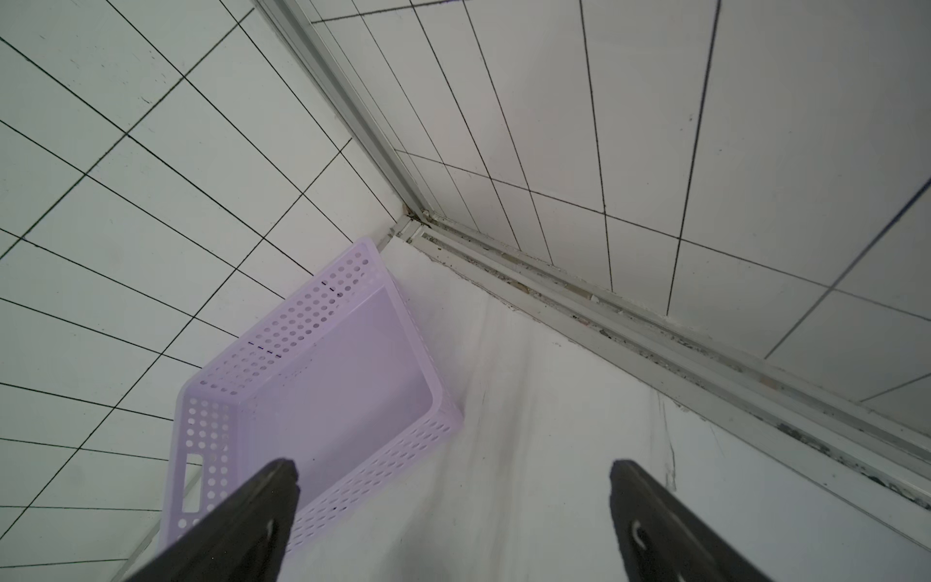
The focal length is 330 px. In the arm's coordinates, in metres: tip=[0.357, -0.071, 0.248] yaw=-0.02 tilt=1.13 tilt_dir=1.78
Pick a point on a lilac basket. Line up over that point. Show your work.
Lilac basket: at (325, 391)
Going straight down, the gripper lands at: (576, 516)
Gap right in the picture ≈ -0.306 m
Gap up in the picture ≈ 0.137 m
Picture right, in the arm's axes = (cos(yaw), sin(yaw)) = (cos(-0.02), sin(-0.02)) = (1.000, -0.020)
Picture up, in the arm's axes = (-sin(yaw), cos(yaw)) = (0.020, 1.000)
Move = gap right × picture right + gap up × picture up = -0.306 × (1.000, -0.020) + 0.137 × (0.020, 1.000) = (-0.303, 0.143) m
Goal = tip + move = (0.357, -0.071) + (-0.303, 0.143) = (0.054, 0.072) m
Distance to move = √((-0.303)² + 0.143²) = 0.335 m
Lined up before moving (within 0.02 m)? 0.335 ≥ 0.02, so no
